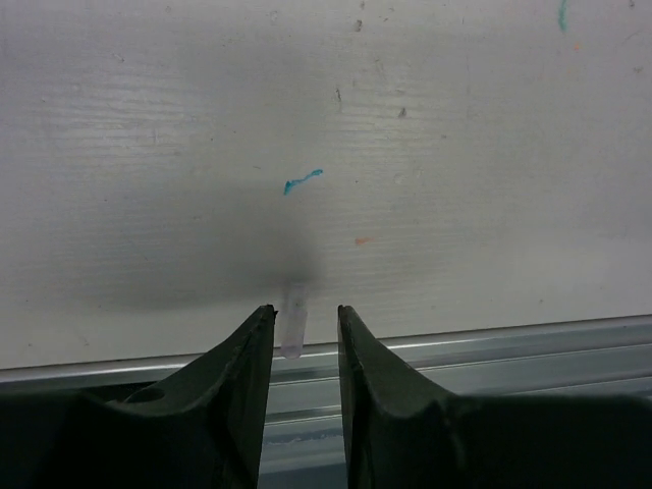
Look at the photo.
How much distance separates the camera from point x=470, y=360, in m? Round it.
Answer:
0.21 m
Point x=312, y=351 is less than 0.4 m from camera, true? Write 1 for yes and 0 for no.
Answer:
1
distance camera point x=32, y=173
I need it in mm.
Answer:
128 mm
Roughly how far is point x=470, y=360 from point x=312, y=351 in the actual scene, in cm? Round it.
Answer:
9 cm
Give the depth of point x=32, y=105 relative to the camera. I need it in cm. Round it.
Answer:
12 cm
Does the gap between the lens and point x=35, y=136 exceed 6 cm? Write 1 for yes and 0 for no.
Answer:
1
